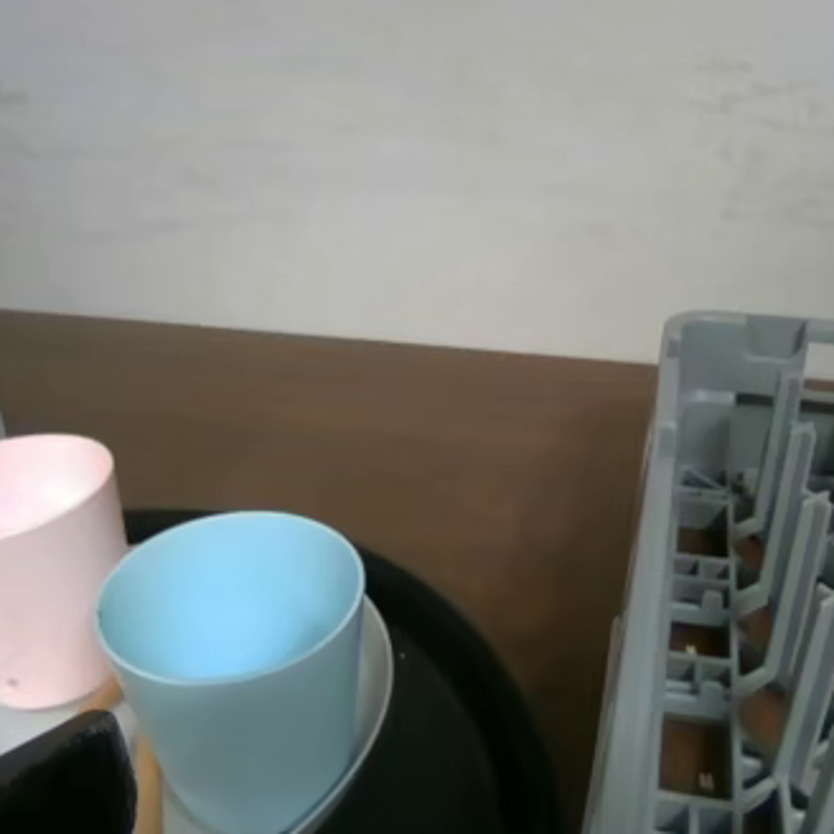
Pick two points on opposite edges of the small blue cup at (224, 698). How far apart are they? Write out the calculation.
Physical size ≈ 9.7 cm
Opposite edges: (216, 830), (236, 516)
Size in the image = √((236 − 216)² + (830 − 516)²) = 315 px
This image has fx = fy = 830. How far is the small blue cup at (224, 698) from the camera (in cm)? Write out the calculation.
Depth = focal length × physical size / size in the image = 830 × 9.7 / 315 = 25.6 cm
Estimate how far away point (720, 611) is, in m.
0.352
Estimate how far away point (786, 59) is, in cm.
51.4
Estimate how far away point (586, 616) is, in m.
0.375
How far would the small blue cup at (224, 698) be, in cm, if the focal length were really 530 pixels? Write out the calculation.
Depth = focal length × physical size / size in the image = 530 × 9.7 / 315 = 16.3 cm
